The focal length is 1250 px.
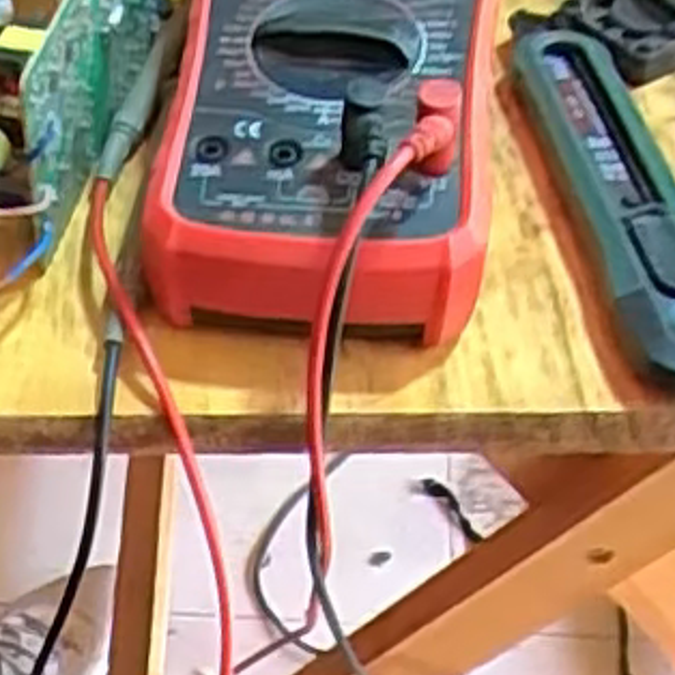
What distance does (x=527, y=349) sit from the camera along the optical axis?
0.34 metres

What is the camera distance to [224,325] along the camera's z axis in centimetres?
34.3

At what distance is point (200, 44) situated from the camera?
1.183 feet

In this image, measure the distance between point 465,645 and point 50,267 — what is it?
0.30 meters

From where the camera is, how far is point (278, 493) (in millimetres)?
995

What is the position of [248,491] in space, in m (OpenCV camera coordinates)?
(-0.071, 0.122, 0.993)

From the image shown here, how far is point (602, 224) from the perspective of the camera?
36.1 centimetres

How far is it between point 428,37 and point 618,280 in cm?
8.5

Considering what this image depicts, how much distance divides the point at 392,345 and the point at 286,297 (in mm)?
34

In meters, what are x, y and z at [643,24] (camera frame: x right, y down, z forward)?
(0.095, -0.097, 0.424)

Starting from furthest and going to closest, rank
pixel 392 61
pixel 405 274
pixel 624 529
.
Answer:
pixel 624 529, pixel 392 61, pixel 405 274

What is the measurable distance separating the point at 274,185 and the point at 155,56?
111 mm

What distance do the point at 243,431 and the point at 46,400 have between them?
0.05 m

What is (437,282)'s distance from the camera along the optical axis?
0.32 meters

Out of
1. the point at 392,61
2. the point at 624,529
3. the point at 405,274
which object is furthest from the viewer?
the point at 624,529

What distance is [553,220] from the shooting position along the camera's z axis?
37.6 cm

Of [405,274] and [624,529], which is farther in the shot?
[624,529]

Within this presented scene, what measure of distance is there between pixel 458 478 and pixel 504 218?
62.8cm

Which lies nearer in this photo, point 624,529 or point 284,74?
point 284,74

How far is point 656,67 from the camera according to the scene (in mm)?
421

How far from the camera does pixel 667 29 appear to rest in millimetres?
423

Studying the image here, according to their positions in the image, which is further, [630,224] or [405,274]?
[630,224]

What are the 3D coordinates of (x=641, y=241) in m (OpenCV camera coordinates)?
(0.079, -0.024, 0.348)
